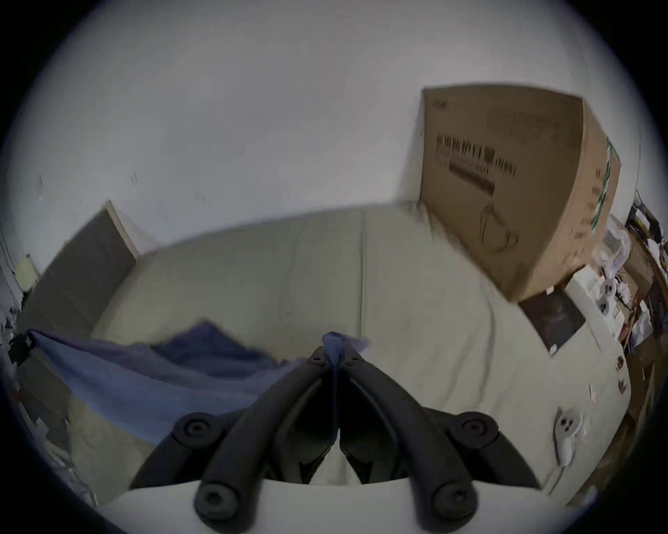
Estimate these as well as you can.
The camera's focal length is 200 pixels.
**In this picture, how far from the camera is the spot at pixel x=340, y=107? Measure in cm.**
52.5 centimetres

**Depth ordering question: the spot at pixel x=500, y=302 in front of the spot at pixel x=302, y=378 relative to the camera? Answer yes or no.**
no

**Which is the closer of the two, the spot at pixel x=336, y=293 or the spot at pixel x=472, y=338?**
the spot at pixel x=472, y=338

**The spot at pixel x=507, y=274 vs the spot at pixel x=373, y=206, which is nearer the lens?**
the spot at pixel x=507, y=274

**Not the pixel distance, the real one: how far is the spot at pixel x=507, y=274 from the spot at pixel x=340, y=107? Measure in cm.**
70.3 centimetres

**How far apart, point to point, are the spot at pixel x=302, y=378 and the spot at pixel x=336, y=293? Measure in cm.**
35.6 centimetres

